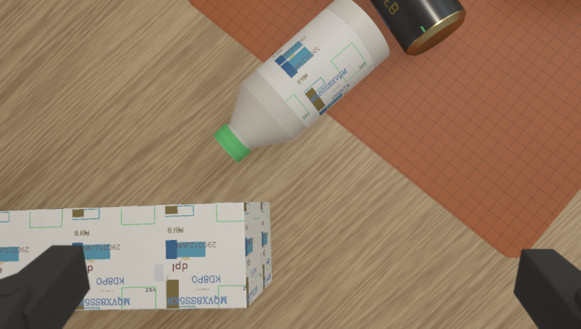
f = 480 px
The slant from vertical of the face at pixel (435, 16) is 85 degrees.
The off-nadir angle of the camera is 8 degrees.
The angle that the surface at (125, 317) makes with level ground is 0 degrees.
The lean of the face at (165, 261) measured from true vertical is 90 degrees.
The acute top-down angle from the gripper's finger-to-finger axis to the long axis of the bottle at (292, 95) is 41 degrees.
